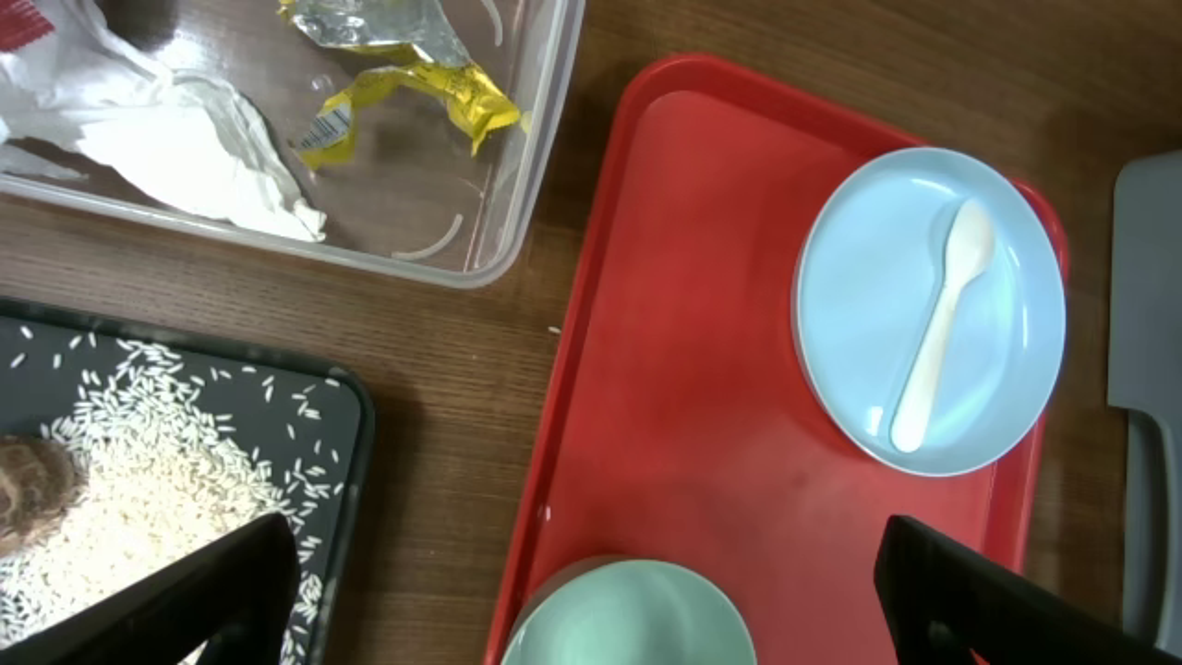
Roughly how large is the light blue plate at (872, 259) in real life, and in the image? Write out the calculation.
Physical size ~ 18.5 cm
Edge pixels: (907, 470), (953, 152)
Size in pixels = sqrt((953 - 907)**2 + (470 - 152)**2) = 321 px
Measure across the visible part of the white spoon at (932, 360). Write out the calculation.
Physical size ~ 15.5 cm
Edge pixels: (902, 451), (983, 208)
Size in pixels = sqrt((983 - 902)**2 + (451 - 208)**2) = 256 px
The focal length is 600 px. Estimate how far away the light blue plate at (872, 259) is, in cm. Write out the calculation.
Depth = focal length * physical size / size in pixels = 600 * 18.5 / 321 = 34.6 cm
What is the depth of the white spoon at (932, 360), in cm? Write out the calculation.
Depth = focal length * physical size / size in pixels = 600 * 15.5 / 256 = 36.3 cm
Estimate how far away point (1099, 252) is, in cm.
40.0
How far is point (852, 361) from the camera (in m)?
0.34
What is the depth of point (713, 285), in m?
0.32
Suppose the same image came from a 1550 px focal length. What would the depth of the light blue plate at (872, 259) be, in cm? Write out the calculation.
Depth = focal length * physical size / size in pixels = 1550 * 18.5 / 321 = 89.3 cm
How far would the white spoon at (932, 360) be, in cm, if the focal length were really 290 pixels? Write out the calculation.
Depth = focal length * physical size / size in pixels = 290 * 15.5 / 256 = 17.6 cm
